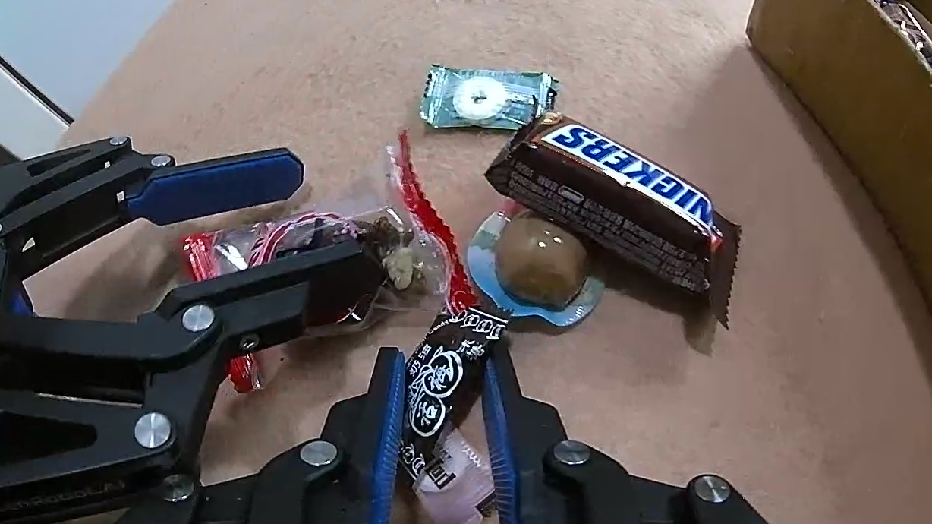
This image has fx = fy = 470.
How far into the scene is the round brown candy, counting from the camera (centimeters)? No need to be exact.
12
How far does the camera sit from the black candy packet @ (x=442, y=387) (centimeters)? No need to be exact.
11
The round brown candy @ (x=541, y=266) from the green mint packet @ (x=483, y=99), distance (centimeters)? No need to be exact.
7
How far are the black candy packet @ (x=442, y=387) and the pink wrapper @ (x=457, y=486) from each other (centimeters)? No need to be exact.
3
